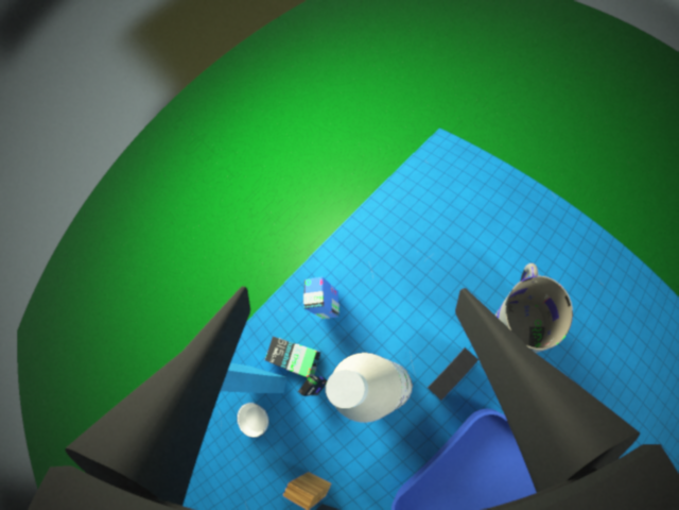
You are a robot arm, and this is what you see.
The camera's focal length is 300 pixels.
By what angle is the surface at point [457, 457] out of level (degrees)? 0
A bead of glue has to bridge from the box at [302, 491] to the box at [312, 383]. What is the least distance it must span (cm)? 11.8
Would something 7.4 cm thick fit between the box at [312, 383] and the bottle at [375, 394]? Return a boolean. false
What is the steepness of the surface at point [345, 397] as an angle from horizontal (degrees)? 0
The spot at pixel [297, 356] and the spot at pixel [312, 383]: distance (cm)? 6.2
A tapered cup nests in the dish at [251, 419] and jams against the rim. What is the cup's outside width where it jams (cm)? 5.0
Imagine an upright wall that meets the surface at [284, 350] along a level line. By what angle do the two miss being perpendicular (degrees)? 0
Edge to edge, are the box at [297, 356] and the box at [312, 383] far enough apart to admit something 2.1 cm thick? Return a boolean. false
